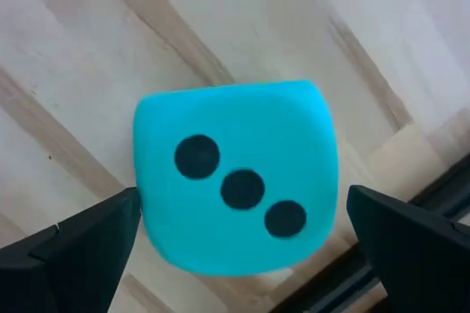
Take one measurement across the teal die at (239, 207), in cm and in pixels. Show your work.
Actual size ≈ 7.8 cm
Opposite edges: (229, 86), (245, 273)
Size in pixels = √((245 - 229)² + (273 - 86)²) = 188 px
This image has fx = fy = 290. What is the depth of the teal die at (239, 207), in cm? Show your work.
Depth = focal length × actual size / size in pixels = 290 × 7.8 / 188 = 12.0 cm
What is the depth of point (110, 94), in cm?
17.5
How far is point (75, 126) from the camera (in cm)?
17.8
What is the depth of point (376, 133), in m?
0.190
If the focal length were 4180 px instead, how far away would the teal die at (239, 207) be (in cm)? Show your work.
Depth = focal length × actual size / size in pixels = 4180 × 7.8 / 188 = 173.4 cm
